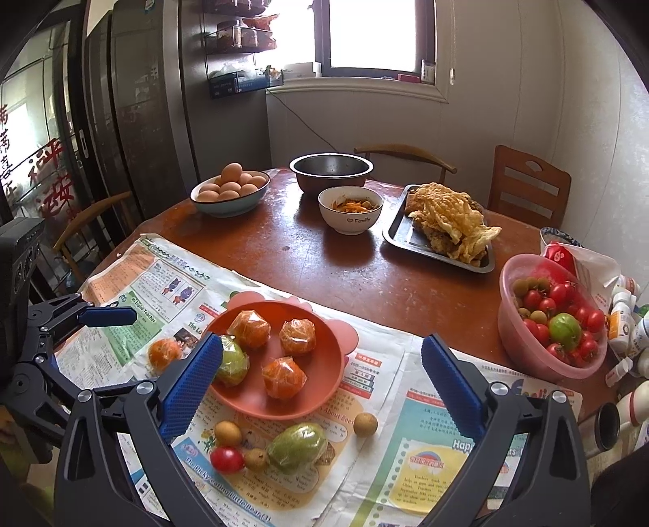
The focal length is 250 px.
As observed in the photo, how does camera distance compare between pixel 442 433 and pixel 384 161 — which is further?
pixel 384 161

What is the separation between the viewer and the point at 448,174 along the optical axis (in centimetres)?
105.2

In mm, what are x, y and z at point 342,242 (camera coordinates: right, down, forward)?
(36, -44, 424)

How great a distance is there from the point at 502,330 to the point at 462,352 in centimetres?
6.7

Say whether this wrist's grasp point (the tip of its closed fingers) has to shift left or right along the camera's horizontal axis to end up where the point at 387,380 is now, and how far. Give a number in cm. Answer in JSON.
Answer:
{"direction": "right", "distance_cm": 6.7}

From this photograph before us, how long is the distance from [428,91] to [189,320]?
122.0 cm

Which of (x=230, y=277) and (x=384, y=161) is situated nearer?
(x=230, y=277)

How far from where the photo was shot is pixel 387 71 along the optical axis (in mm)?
892

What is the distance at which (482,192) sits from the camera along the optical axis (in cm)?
102.4

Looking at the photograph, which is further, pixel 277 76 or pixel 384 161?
pixel 384 161

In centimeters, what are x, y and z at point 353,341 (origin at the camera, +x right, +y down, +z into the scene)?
(3.3, 7.5, 24.7)

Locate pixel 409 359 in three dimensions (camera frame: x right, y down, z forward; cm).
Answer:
(9.7, 10.1, 25.0)

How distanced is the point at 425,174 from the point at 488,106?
0.496 metres

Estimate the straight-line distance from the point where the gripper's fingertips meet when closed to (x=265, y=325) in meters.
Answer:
0.137

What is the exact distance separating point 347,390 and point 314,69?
131.7 centimetres

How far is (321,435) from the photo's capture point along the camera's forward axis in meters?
0.166

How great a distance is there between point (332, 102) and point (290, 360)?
1.208m

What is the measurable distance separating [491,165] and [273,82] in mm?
1089

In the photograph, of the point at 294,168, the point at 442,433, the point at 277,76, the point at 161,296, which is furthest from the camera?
the point at 277,76

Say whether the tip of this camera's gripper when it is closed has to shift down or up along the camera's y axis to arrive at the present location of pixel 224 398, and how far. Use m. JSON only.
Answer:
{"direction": "down", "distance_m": 0.085}

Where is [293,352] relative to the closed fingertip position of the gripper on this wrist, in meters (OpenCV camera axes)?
(-0.030, 0.049, 0.113)

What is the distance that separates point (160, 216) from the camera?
526 mm

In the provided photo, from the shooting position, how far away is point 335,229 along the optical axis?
17.15 inches

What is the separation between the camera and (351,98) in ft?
3.235

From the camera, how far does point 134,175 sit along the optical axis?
0.898m

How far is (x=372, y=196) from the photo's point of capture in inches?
17.77

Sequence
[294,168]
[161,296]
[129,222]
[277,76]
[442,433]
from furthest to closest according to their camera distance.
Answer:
1. [129,222]
2. [277,76]
3. [294,168]
4. [161,296]
5. [442,433]
